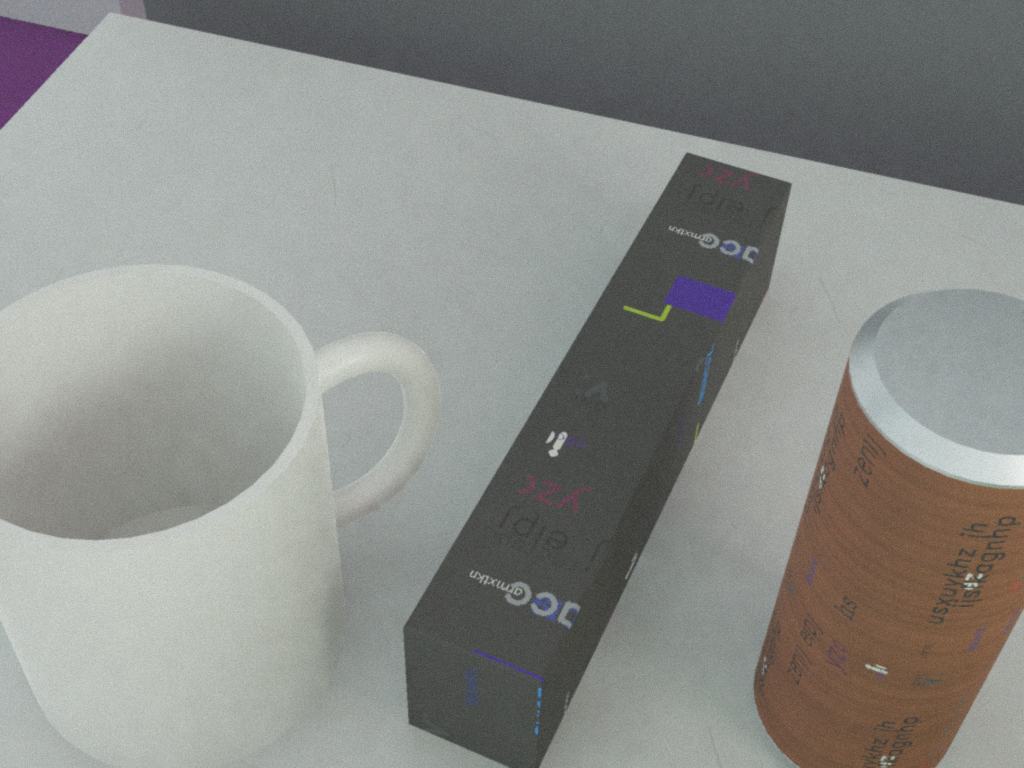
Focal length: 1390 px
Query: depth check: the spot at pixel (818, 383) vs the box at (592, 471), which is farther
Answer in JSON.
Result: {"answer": "spot at pixel (818, 383)"}
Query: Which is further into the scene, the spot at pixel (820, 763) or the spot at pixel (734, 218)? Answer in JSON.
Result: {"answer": "spot at pixel (734, 218)"}
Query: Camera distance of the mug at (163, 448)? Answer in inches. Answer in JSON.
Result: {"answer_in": 15.3}
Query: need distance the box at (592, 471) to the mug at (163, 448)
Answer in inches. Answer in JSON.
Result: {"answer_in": 4.8}
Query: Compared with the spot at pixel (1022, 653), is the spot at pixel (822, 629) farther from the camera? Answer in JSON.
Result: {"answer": false}
